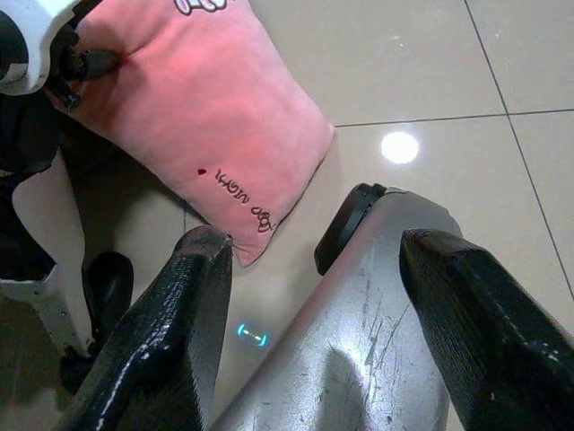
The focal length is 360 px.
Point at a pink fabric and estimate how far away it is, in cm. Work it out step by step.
Location: (204, 103)
Opposite edges: (146, 166), (264, 31)
Size in pixels = √((264 - 146)² + (166 - 31)²) = 179 px
Actual size ≈ 21.7 cm
Distance from the camera = focal length · actual size / size in pixels = 360 · 21.7 / 179 = 43.6 cm
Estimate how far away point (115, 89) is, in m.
0.367
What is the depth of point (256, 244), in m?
0.544
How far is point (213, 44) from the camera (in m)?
0.386
